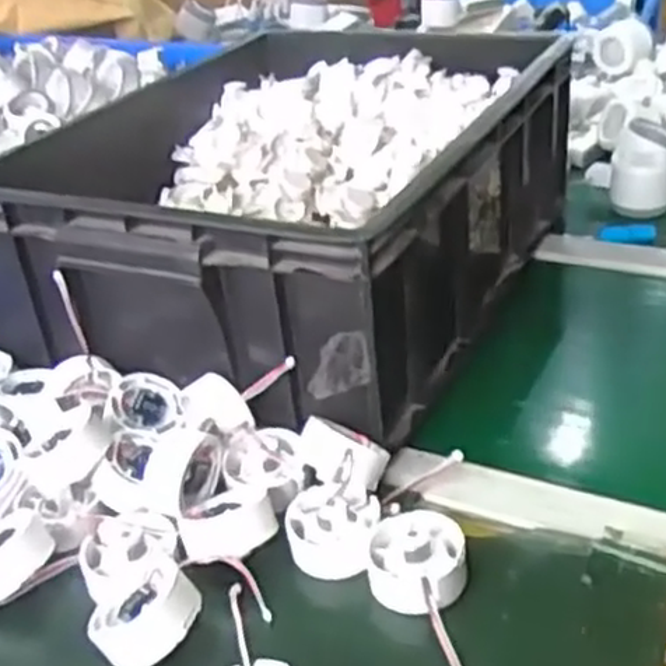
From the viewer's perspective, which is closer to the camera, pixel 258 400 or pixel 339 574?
pixel 339 574

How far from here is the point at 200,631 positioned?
1.610 ft

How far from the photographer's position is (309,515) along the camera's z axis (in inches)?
21.52

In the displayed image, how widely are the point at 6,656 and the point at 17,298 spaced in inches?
10.64

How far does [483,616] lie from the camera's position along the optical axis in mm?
492

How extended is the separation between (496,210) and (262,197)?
0.203 meters

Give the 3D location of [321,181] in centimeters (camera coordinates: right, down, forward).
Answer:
(-1.0, -13.4, 81.4)

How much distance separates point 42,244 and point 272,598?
292 millimetres

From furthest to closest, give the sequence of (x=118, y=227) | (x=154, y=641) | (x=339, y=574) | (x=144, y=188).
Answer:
(x=144, y=188) → (x=118, y=227) → (x=339, y=574) → (x=154, y=641)

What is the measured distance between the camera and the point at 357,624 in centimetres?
50.4

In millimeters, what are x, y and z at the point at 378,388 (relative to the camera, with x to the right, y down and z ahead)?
(28, 34, 573)

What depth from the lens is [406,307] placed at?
60.1 centimetres

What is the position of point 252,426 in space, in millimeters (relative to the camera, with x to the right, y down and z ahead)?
(-52, 61, 609)

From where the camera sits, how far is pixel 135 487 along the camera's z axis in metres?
0.568

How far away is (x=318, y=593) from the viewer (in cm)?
52.4

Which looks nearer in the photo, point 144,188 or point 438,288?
point 438,288

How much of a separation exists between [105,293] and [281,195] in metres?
0.202

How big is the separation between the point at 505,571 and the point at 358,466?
0.336 ft

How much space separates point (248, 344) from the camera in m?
0.623

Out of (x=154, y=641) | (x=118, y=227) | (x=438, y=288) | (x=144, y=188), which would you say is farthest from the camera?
(x=144, y=188)

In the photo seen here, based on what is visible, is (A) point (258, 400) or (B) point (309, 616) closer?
(B) point (309, 616)

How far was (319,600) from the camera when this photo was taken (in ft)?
1.706

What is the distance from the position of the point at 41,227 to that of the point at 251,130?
0.857 ft
